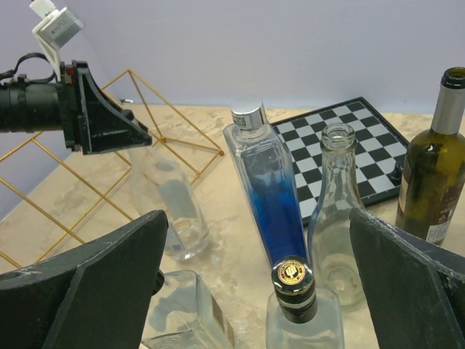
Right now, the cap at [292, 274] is 8.5 cm from the gripper tips.
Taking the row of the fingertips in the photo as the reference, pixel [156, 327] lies below it.
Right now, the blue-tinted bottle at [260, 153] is 19.2 cm from the gripper tips.
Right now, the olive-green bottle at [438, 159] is 31.2 cm from the gripper tips.
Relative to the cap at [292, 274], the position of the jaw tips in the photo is higher.
